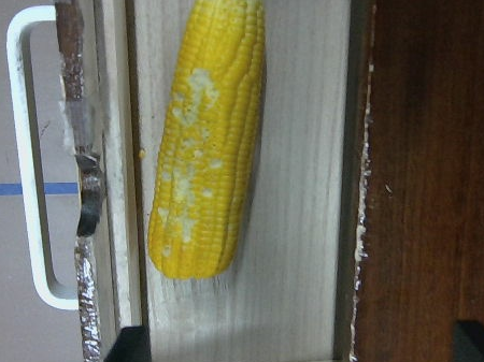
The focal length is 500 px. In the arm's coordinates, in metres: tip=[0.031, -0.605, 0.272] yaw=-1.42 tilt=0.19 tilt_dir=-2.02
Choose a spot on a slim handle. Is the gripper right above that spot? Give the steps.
Slim handle: pixel (62, 298)
Spot straight below the gripper: (246, 211)
Gap right in the picture ≈ -0.105 m
Gap up in the picture ≈ -0.047 m
Picture right, in the arm's axes = (cos(yaw), sin(yaw)) = (cos(-1.42), sin(-1.42)) = (0.150, -0.989)
Picture up, in the arm's axes = (-sin(yaw), cos(yaw)) = (0.989, 0.150)
Move = gap right * picture right + gap up * picture up = -0.105 * (0.150, -0.989) + (-0.047) * (0.989, 0.150) = (-0.062, 0.097) m
New position = tip + move = (0.031, -0.605) + (-0.062, 0.097) = (-0.031, -0.508) m
Distance to move = sqrt((-0.062)^2 + 0.097^2) = 0.115 m
Lined up (within 0.02 m)? 0.115 >= 0.02, so no
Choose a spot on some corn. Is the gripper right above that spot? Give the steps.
Corn: pixel (213, 113)
Spot straight below the gripper: (246, 211)
Gap right in the picture ≈ -0.017 m
Gap up in the picture ≈ 0.057 m
Picture right, in the arm's axes = (cos(yaw), sin(yaw)) = (cos(-1.42), sin(-1.42)) = (0.150, -0.989)
Picture up, in the arm's axes = (-sin(yaw), cos(yaw)) = (0.989, 0.150)
Move = gap right * picture right + gap up * picture up = -0.017 * (0.150, -0.989) + 0.057 * (0.989, 0.150) = (0.054, 0.025) m
New position = tip + move = (0.031, -0.605) + (0.054, 0.025) = (0.085, -0.580) m
Distance to move = sqrt(0.054^2 + 0.025^2) = 0.060 m
Lined up (within 0.02 m)? 0.060 >= 0.02, so no
